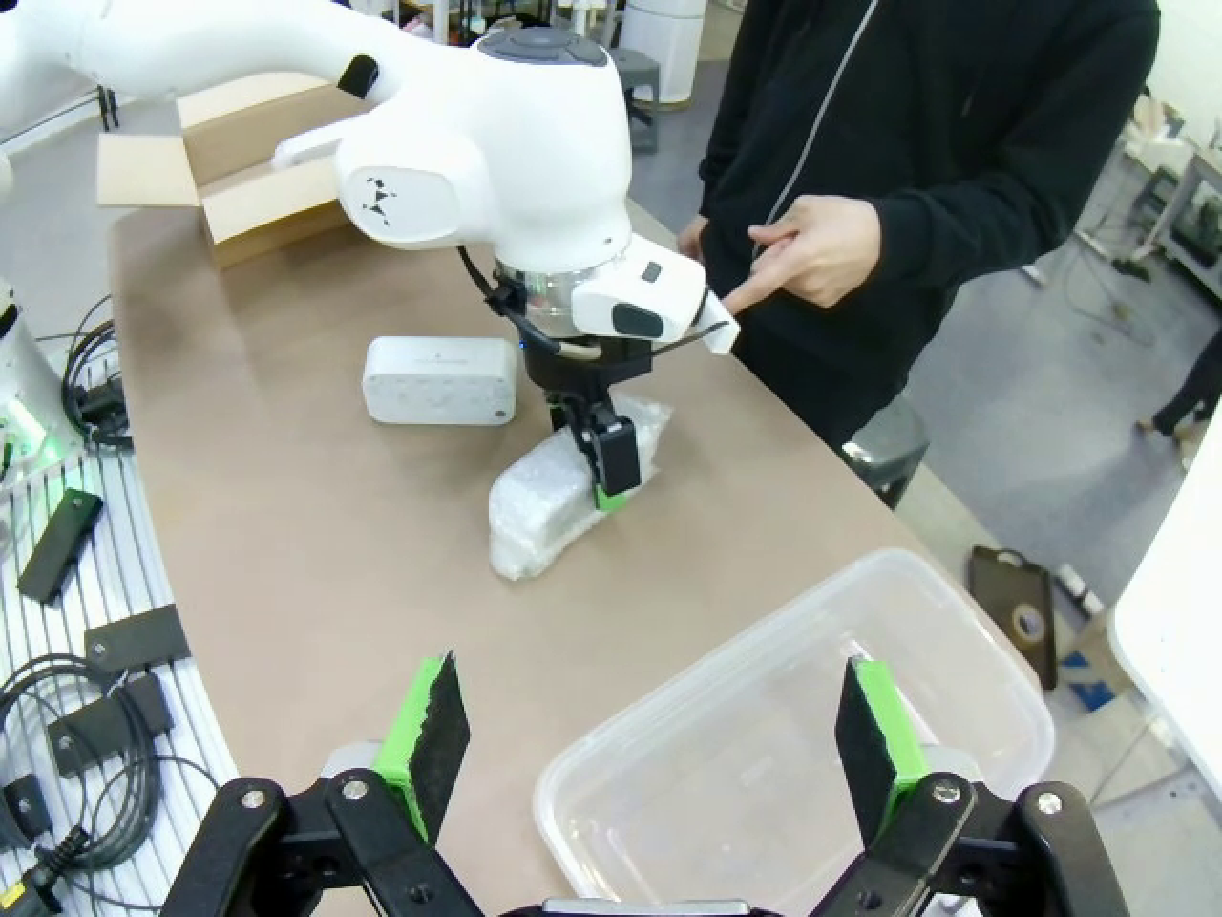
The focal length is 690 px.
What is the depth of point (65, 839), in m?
0.43
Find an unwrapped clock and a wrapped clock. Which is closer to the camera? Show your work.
Unwrapped clock: pixel (442, 379), depth: about 57.8 cm
Wrapped clock: pixel (556, 501), depth: about 50.1 cm
Depths: 50.1 < 57.8
Closer: wrapped clock
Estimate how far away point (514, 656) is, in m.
0.51
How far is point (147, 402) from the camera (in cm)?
60.6
